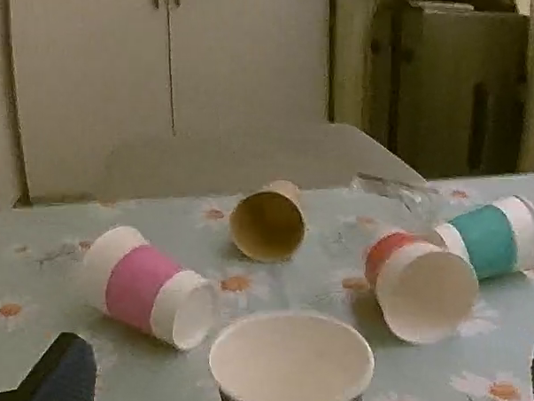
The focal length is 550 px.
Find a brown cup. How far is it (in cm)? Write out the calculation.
Pixel: (269, 220)
Opposite edges: (229, 233), (304, 215)
Size in pixels = sqrt((304 - 229)^2 + (233 - 215)^2) = 77 px
True size: about 7.3 cm
Distance from the camera = focal length * true size / size in pixels = 550 * 7.3 / 77 = 52.1 cm
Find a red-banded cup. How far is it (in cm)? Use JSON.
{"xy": [420, 286], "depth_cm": 38.5}
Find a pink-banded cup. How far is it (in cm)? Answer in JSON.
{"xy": [150, 288], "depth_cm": 36.9}
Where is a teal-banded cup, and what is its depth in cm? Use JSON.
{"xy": [496, 237], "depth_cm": 45.3}
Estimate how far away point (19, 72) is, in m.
1.50
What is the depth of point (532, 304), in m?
0.44
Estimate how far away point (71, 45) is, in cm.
152.1
